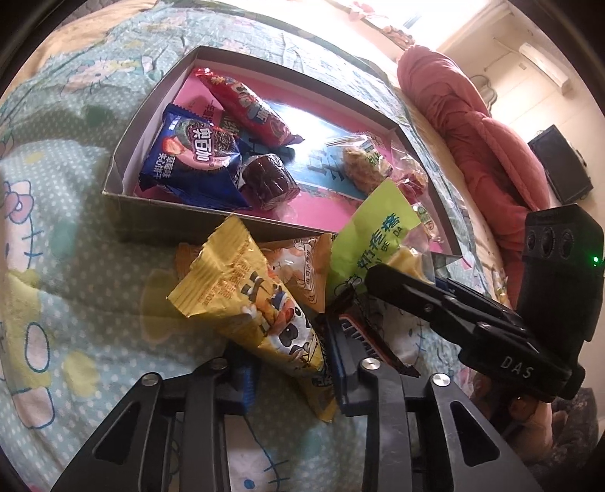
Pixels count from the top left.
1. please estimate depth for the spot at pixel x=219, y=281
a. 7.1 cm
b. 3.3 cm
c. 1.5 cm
a
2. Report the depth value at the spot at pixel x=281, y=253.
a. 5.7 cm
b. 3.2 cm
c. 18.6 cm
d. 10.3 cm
d
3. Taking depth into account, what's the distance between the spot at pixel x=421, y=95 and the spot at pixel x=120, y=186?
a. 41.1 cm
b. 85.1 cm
b
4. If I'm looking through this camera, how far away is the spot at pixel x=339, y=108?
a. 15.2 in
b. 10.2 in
b
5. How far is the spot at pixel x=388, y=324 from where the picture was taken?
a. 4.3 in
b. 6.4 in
b
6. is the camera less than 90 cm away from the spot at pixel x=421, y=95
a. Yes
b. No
a
